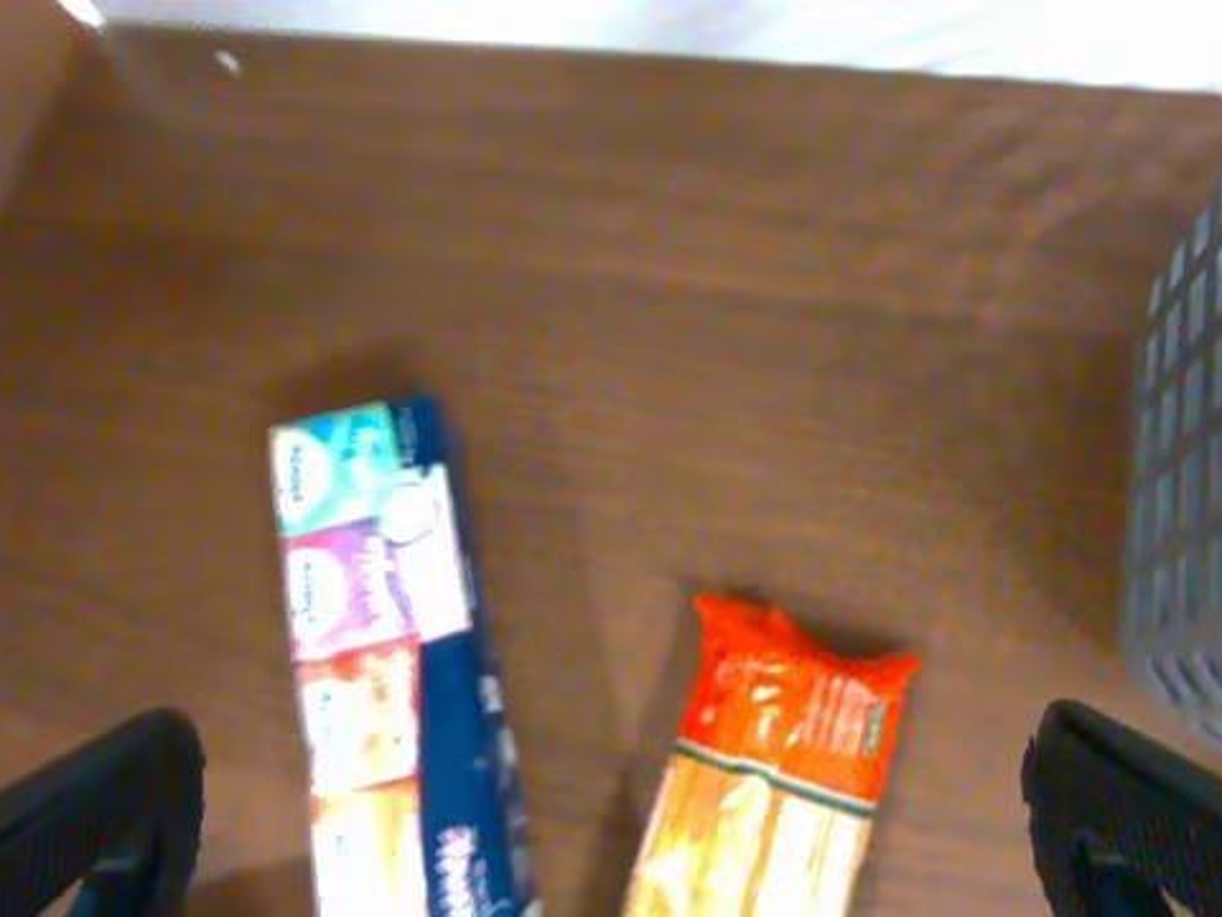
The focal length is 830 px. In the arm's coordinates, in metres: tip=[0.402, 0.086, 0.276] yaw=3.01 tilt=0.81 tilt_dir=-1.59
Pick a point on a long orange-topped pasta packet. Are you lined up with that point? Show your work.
Long orange-topped pasta packet: at (780, 762)
Where the gripper would land if it went straight down: (707, 757)
Gap right in the image ≈ 0.029 m
Gap up in the image ≈ -0.002 m
Image right, in the arm's axes = (cos(yaw), sin(yaw)) = (cos(3.01), sin(3.01)) = (-0.991, 0.131)
Image up, in the arm's axes = (-sin(yaw), cos(yaw)) = (-0.131, -0.991)
Move = gap right × image right + gap up × image up = 0.029 × (-0.991, 0.131) + (-0.002) × (-0.131, -0.991) = (-0.028, 0.006) m
New position = tip + move = (0.402, 0.086) + (-0.028, 0.006) = (0.374, 0.092) m
Distance to move = √((-0.028)² + 0.006²) = 0.029 m
Lined up (within 0.02 m)? 0.029 ≥ 0.02, so no
